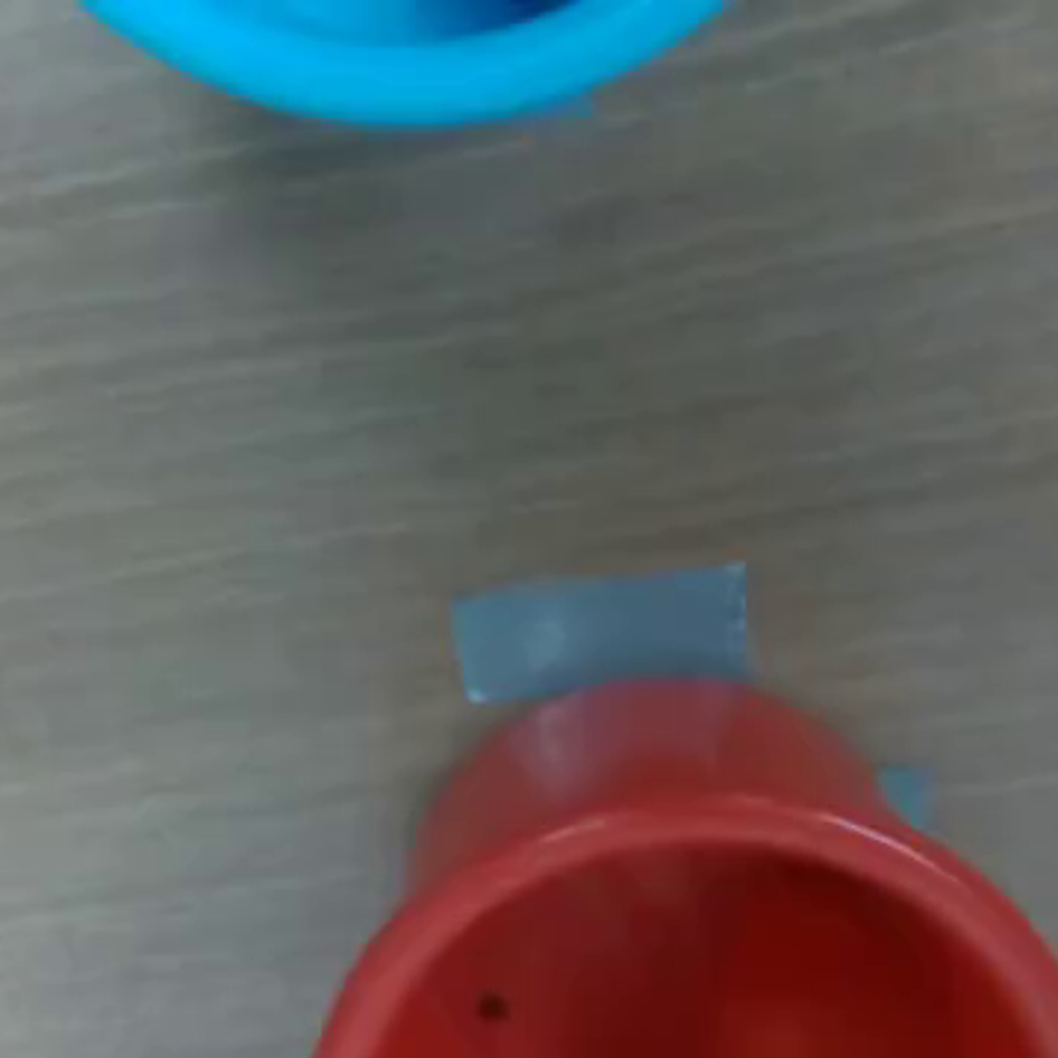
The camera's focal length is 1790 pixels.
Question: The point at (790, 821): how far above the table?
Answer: 7.3cm.

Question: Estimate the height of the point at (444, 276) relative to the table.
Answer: 0.0cm.

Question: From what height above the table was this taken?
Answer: 26.0cm.

